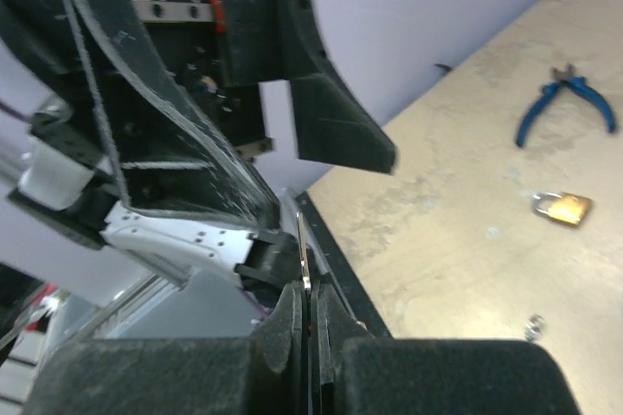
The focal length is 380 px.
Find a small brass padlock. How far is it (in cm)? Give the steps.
Position in the image: (568, 209)
Endpoints: (533, 198), (586, 213)
Size in the image = sqrt((586 - 533)^2 + (213 - 198)^2) = 55 px
Physical size ≈ 6.1 cm
Depth = focal length * physical size / size in the image = 380 * 6.1 / 55 = 42.1 cm
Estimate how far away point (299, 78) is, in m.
0.221
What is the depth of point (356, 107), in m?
0.204
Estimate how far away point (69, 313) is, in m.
1.141
